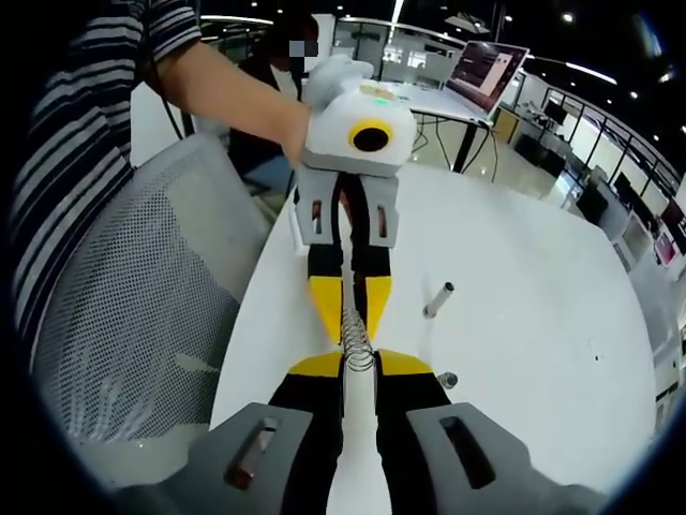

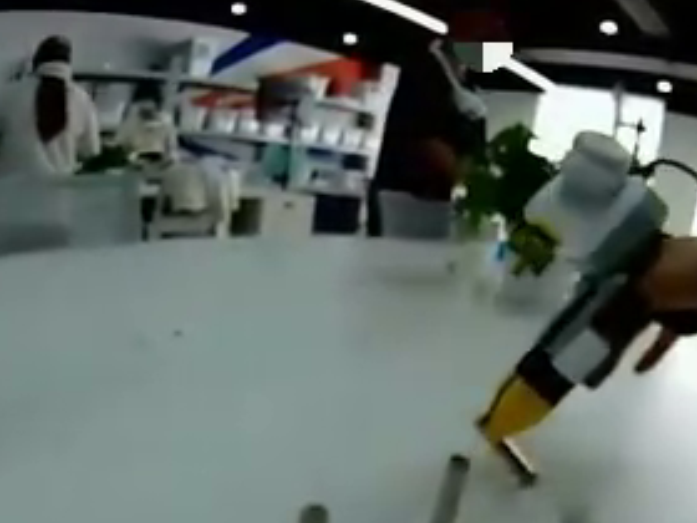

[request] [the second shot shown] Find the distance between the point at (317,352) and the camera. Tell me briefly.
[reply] Close to 52.9 centimetres.
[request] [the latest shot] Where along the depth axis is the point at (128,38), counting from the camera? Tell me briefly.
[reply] 428.4 centimetres or so.
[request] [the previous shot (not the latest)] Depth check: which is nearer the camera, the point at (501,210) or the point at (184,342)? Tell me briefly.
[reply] The point at (184,342) is the nearer one.
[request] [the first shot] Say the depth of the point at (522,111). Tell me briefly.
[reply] It's 308.3 centimetres away.
